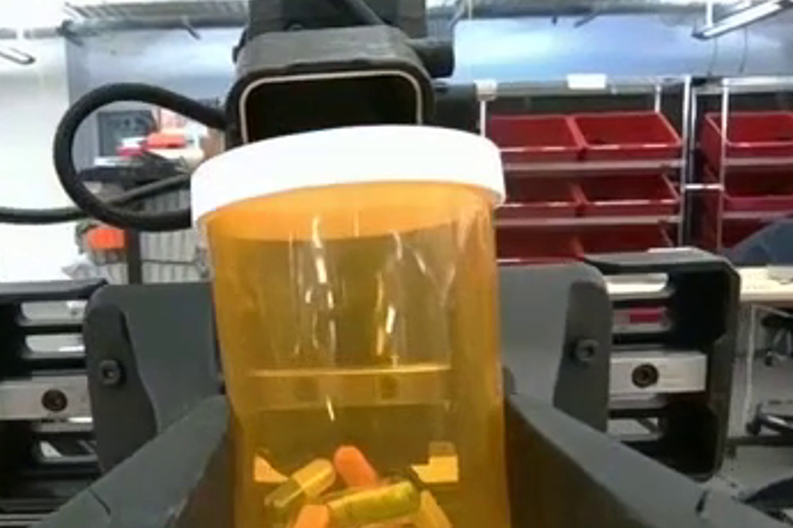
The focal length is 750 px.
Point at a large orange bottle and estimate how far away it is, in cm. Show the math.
Location: (343, 212)
Edges: (233, 406), (502, 399)
Apparent size = sqrt((502 - 233)^2 + (406 - 399)^2) = 269 px
True size: about 3.5 cm
Depth = focal length * true size / apparent size = 750 * 3.5 / 269 = 9.8 cm
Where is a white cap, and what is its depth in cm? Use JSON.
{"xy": [394, 152], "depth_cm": 8.9}
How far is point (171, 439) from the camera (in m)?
0.09
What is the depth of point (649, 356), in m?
0.18
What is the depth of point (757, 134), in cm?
425.7
